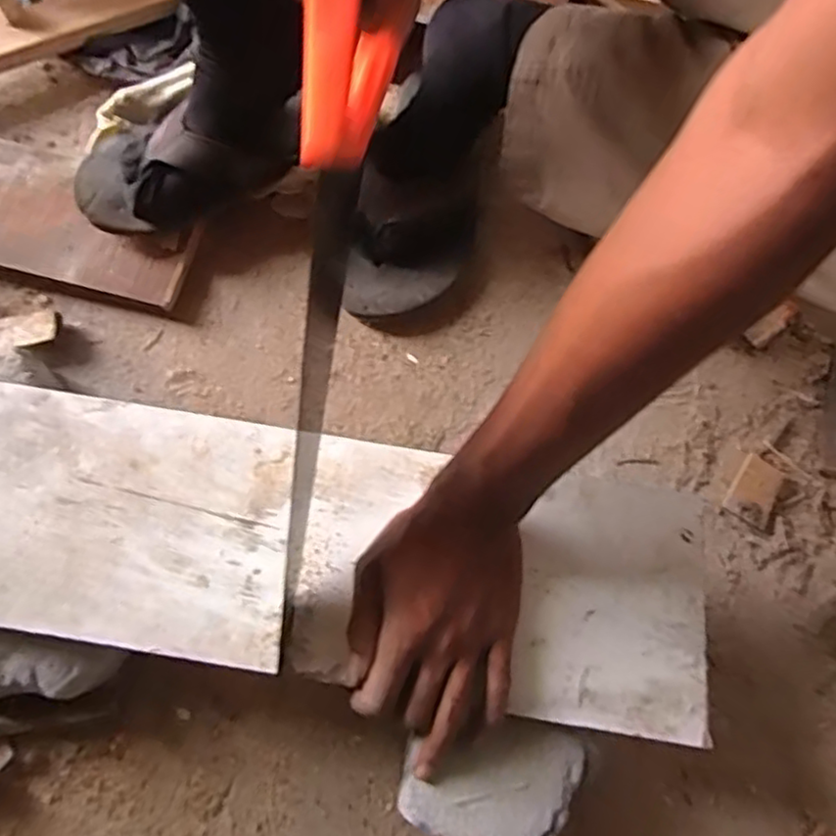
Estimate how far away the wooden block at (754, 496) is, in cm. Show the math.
Edge pixels: (772, 464), (743, 522)
Real span ≈ 5.0 cm
Apparent span = √((772 - 743)² + (522 - 464)²) = 65 px
Focal length ≈ 670 px
Depth = focal length · real span / apparent span = 670 · 5.0 / 65 = 51.5 cm
